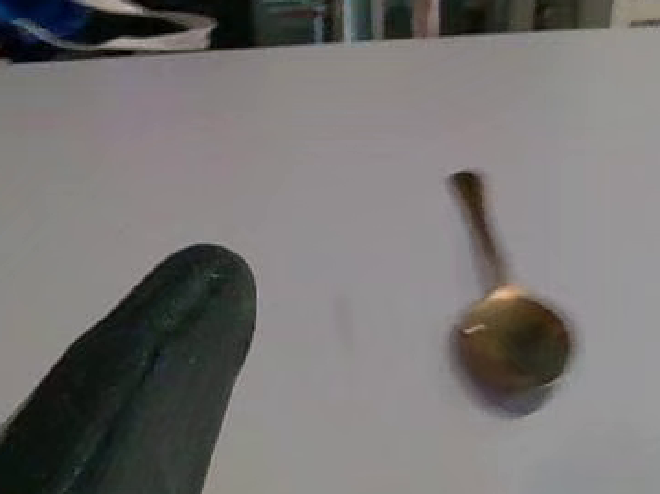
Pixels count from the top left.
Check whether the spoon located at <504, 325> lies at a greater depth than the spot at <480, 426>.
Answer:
yep
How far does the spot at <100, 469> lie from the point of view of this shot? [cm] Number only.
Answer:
6.3
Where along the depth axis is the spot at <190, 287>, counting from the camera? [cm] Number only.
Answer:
9.1
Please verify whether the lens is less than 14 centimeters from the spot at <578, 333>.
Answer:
nope
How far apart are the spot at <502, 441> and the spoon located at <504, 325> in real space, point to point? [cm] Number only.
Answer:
5.7
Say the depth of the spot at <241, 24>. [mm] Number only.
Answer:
951
